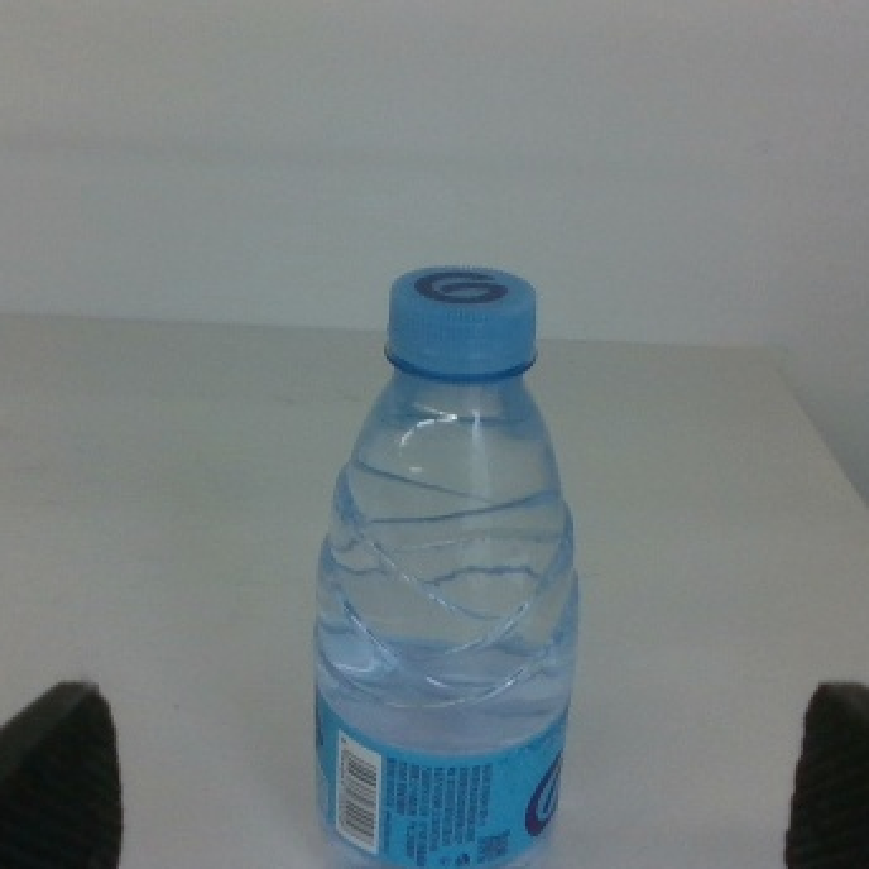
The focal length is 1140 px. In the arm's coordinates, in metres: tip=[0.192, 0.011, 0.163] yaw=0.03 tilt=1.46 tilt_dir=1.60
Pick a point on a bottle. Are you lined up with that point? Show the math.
Bottle: at (445, 627)
Where the gripper would land, going straight down: below the image
Offset right in the image ≈ 0.004 m
Offset up in the image ≈ 0.111 m
Image right, in the arm's axes = (cos(yaw), sin(yaw)) = (cos(0.03), sin(0.03)) = (1.000, 0.030)
Image up, in the arm's axes = (-sin(yaw), cos(yaw)) = (-0.030, 1.000)
Move = offset right · image right + offset up · image up = 0.004 · (1.000, 0.030) + 0.111 · (-0.030, 1.000) = (0.001, 0.111) m
Target = tip + move = (0.192, 0.011) + (0.001, 0.111) = (0.193, 0.122) m
Distance to move = √(0.001² + 0.111²) = 0.111 m
Lined up (within 0.02 m)? 0.111 ≥ 0.02, so no
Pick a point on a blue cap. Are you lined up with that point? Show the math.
Blue cap: at (458, 309)
Where the gripper would land, going straight down: below the image
Offset right in the image ≈ 0.003 m
Offset up in the image ≈ 0.126 m
Image right, in the arm's axes = (cos(yaw), sin(yaw)) = (cos(0.03), sin(0.03)) = (1.000, 0.030)
Image up, in the arm's axes = (-sin(yaw), cos(yaw)) = (-0.030, 1.000)
Move = offset right · image right + offset up · image up = 0.003 · (1.000, 0.030) + 0.126 · (-0.030, 1.000) = (-0.001, 0.126) m
Target = tip + move = (0.192, 0.011) + (-0.001, 0.126) = (0.191, 0.137) m
Distance to move = √((-0.001)² + 0.126²) = 0.126 m
Lined up (within 0.02 m)? 0.126 ≥ 0.02, so no
